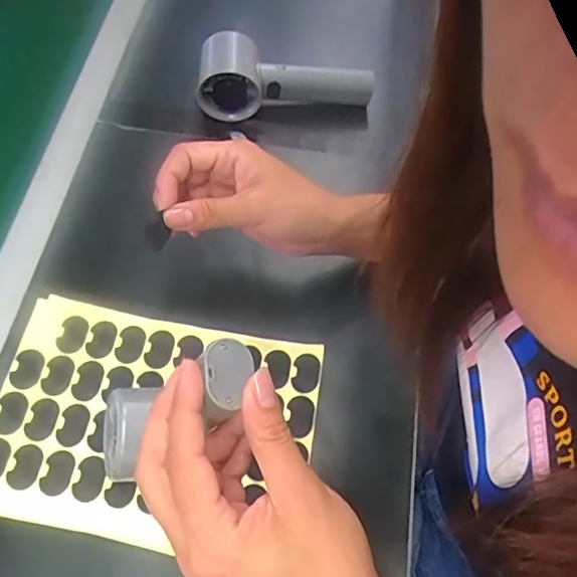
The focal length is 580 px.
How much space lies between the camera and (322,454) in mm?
423

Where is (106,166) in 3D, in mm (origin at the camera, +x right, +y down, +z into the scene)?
(-155, -104, 492)

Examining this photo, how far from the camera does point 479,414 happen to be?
32.6cm

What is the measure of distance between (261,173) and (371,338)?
150 mm

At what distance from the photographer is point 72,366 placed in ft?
1.373

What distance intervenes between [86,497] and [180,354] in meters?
0.113

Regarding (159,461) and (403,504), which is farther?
(403,504)

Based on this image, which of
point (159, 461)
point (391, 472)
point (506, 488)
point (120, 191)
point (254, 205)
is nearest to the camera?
point (159, 461)

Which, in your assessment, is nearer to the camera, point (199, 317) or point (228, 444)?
point (228, 444)

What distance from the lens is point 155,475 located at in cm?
25.4

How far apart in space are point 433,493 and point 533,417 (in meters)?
0.225

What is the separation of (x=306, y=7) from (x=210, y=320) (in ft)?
1.558

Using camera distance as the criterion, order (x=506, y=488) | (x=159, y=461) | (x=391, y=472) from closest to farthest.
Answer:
1. (x=159, y=461)
2. (x=506, y=488)
3. (x=391, y=472)

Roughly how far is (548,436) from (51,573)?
0.989ft

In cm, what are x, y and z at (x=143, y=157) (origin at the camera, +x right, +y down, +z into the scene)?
(-12.9, -11.6, 51.2)

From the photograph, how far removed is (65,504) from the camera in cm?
37.6

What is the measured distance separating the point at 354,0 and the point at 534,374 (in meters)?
0.608

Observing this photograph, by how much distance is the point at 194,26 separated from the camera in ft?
2.076

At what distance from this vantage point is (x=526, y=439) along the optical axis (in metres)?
0.280

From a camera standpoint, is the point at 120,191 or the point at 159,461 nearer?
the point at 159,461

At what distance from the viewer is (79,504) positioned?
0.377 m

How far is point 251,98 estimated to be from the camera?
526mm

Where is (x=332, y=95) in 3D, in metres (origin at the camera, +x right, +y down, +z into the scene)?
(0.041, -0.179, 0.537)
